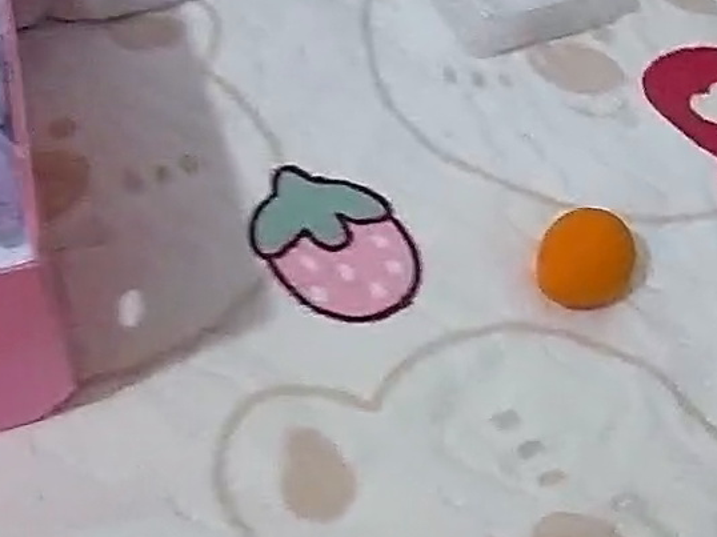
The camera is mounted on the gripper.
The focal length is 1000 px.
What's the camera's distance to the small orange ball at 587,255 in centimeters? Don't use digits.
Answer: forty centimetres
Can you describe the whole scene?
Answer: A round orange object rests on a pale surface printed with beige cartoon animal outlines and a pink strawberry with a green top. Part of a pink box-like object stands at the left edge and casts a shadow, and part of a red shape shows at the upper right. The edge of a pale, clear-looking object is visible at the top.
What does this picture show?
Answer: It shows a close view of a light, cartoon-patterned surface with a round orange object on it and part of a pink object at the left.
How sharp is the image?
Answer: It is somewhat soft and grainy, but the main shapes are still clear.
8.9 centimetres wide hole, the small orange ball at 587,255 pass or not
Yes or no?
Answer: yes
